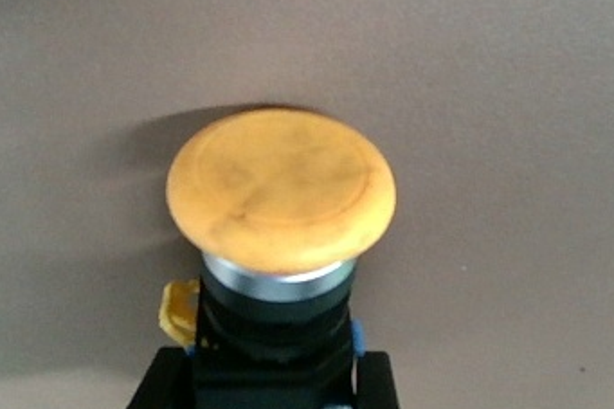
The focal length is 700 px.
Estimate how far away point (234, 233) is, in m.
0.111
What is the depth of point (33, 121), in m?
0.128
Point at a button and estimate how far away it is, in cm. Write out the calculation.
Position in the image: (278, 195)
Edge pixels: (166, 190), (395, 190)
Apparent size = 395 - 166 = 229 px
True size ~ 3.8 cm
Distance = focal length * true size / apparent size = 700 * 3.8 / 229 = 11.6 cm
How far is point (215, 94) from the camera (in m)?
0.130
